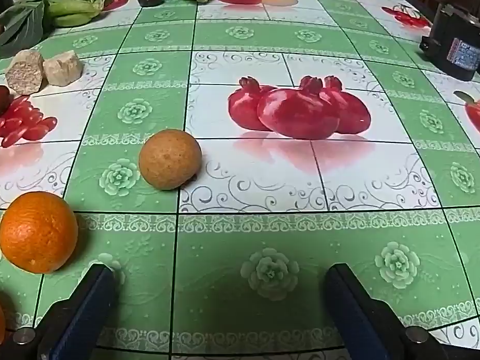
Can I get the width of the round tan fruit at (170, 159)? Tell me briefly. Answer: Probably around 2.8 cm.
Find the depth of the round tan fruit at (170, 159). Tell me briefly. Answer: I'd estimate 13.0 cm.
